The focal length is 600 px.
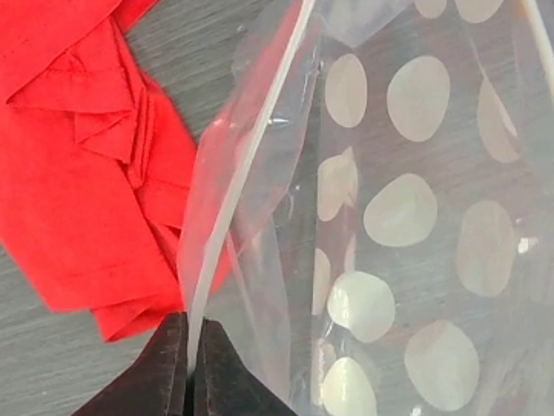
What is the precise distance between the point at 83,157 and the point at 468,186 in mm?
203

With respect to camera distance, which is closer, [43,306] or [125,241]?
[125,241]

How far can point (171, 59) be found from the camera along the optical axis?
331 mm

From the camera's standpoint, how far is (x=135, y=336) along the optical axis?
0.34 metres

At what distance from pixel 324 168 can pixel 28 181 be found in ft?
0.53

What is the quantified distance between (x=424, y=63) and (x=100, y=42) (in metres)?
0.17

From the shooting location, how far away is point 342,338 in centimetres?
32.6

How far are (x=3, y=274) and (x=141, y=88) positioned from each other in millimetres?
146

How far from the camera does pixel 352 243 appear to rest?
1.059 ft

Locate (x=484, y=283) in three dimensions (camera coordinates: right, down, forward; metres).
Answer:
(0.105, 0.039, 0.322)

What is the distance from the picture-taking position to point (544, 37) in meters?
0.31

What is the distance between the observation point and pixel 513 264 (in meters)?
0.32

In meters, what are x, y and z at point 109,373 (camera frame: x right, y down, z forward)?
(-0.102, 0.101, 0.353)

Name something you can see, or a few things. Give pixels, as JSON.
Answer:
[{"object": "zipper", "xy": [238, 180]}]

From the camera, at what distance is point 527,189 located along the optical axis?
0.32m

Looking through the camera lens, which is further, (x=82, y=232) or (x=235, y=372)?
(x=82, y=232)

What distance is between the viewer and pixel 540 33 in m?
0.31

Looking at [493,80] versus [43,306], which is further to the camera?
[43,306]
